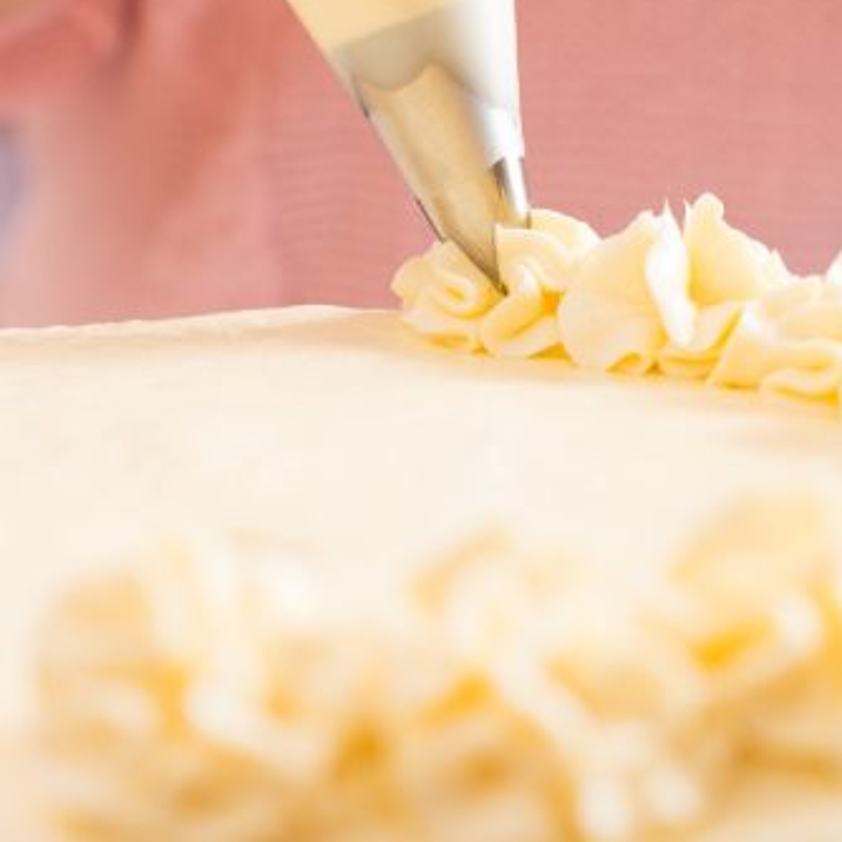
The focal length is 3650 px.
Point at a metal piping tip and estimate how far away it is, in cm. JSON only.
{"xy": [455, 160], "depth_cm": 48.7}
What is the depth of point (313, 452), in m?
0.440
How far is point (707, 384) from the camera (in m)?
0.482
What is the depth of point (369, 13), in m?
0.465
